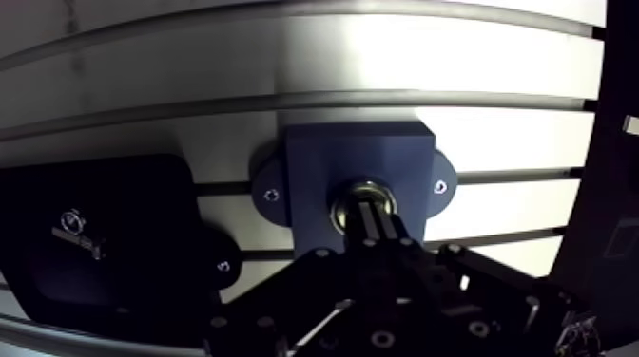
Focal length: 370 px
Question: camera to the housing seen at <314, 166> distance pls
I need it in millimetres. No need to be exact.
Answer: 179 mm.

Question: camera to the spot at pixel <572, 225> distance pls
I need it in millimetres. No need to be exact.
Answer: 233 mm.

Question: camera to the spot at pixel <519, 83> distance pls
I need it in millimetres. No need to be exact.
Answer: 182 mm.

